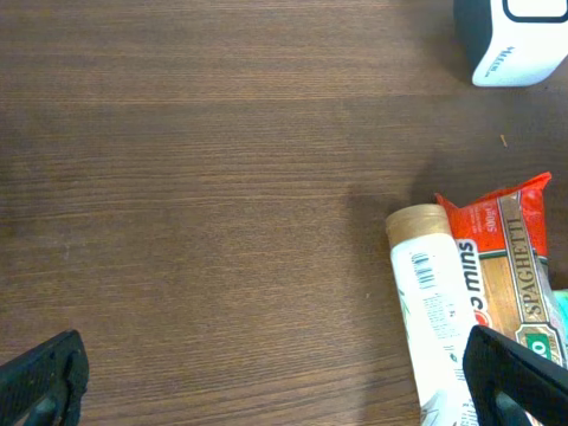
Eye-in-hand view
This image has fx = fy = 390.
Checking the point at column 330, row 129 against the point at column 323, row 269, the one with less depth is the point at column 323, row 269.
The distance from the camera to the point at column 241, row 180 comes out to 34.1 centimeters.
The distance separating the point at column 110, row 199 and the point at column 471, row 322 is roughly 29.6 centimeters.
